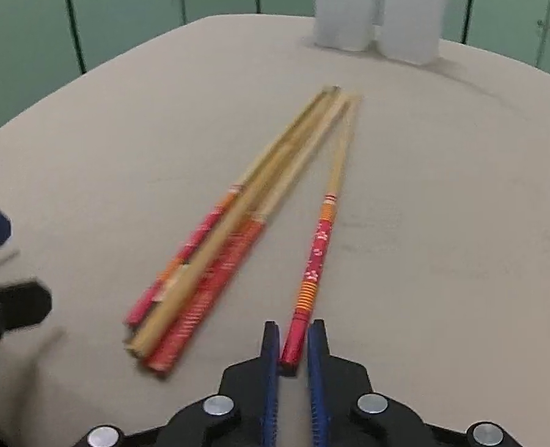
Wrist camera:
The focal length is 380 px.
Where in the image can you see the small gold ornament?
I can't see the small gold ornament here.
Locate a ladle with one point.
I can't tell, because I don't see any ladle.
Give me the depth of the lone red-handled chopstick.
Approximately 6.4 inches.
